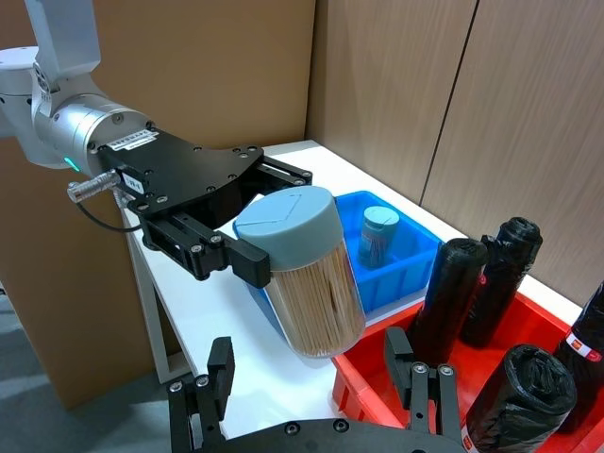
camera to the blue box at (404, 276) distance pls about 47.6 cm
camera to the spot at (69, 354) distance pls about 89.3 cm
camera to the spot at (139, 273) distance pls about 84.2 cm
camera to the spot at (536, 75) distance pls about 49.5 cm
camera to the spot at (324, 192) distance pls about 17.9 cm
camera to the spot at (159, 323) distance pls about 96.6 cm
